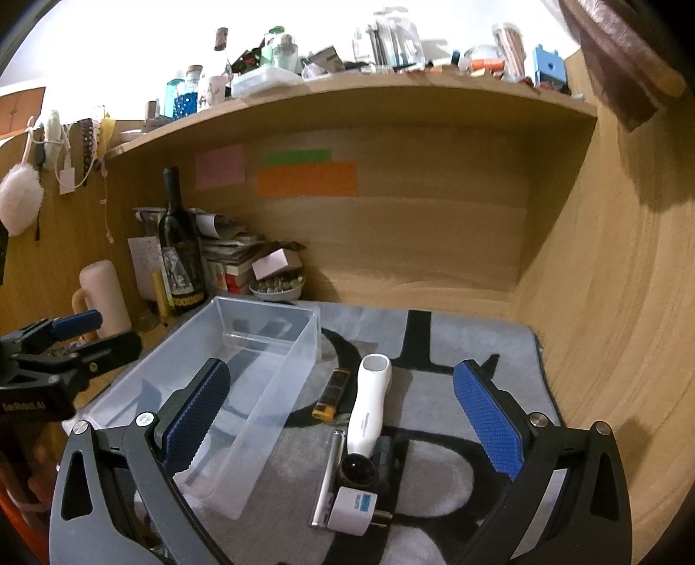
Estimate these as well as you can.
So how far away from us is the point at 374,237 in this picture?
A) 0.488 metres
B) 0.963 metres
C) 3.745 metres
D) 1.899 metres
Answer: A) 0.488 metres
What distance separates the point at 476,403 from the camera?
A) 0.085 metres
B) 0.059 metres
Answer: A) 0.085 metres
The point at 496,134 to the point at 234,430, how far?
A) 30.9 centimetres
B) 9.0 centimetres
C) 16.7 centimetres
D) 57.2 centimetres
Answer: D) 57.2 centimetres
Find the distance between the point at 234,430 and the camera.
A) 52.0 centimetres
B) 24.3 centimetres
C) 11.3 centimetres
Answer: B) 24.3 centimetres
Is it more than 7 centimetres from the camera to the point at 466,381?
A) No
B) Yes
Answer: B) Yes
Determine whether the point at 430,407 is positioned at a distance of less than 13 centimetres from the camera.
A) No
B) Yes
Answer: A) No
